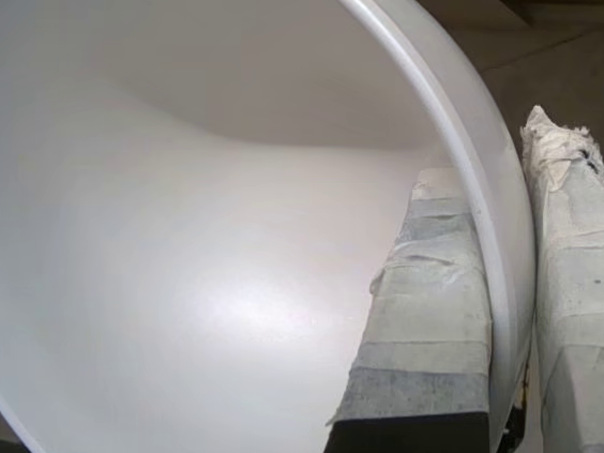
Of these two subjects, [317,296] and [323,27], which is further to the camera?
[317,296]

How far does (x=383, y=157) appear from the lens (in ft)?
0.534

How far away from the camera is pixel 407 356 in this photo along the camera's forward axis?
8.5cm

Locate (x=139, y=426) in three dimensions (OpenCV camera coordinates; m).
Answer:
(-0.034, 0.044, 0.167)

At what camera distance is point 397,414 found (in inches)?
3.08

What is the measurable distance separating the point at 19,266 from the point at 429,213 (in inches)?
3.85

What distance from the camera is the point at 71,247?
17.0 cm

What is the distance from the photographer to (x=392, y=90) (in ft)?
0.489

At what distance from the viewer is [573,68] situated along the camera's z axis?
1.021 m

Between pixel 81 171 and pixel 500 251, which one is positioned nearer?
pixel 500 251

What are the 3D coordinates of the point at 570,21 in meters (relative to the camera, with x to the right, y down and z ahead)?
(0.414, -0.318, 0.997)

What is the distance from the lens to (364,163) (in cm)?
16.5

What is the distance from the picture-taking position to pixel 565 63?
1026 millimetres

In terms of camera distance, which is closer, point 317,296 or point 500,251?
point 500,251

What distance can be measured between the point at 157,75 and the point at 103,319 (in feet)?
0.189

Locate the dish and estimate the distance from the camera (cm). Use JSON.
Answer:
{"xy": [168, 201], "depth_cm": 17.6}

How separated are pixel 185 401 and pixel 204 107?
0.068 metres

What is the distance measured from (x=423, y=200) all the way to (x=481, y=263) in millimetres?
17
